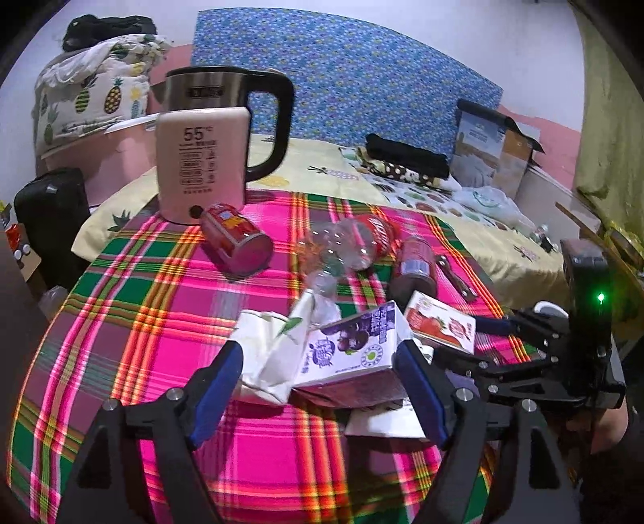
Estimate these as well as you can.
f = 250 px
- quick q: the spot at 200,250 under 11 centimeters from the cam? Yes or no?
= No
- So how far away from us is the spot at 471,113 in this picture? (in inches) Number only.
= 39.1
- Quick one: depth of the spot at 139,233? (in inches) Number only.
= 10.5
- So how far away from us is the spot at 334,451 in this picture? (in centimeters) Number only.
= 13.5
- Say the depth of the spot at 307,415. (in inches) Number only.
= 6.0
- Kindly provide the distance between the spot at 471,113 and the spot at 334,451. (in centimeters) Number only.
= 162.1
